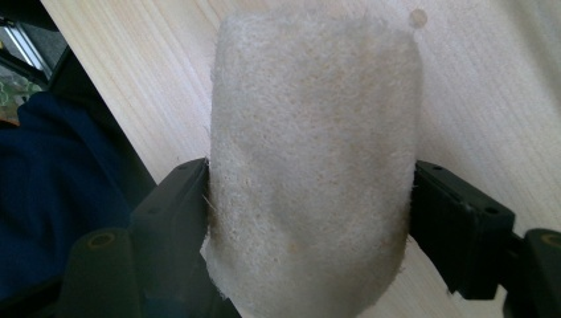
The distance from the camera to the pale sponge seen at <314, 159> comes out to 6.9 centimetres.
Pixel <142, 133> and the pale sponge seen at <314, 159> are 12.5 centimetres apart.
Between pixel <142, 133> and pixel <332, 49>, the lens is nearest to pixel <332, 49>.
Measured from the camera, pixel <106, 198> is 23.5 centimetres away.
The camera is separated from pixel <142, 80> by 15.1 centimetres.
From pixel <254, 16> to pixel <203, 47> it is 7.7 centimetres.
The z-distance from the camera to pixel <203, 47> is 13.4 centimetres.
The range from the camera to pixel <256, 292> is 7.8 centimetres.
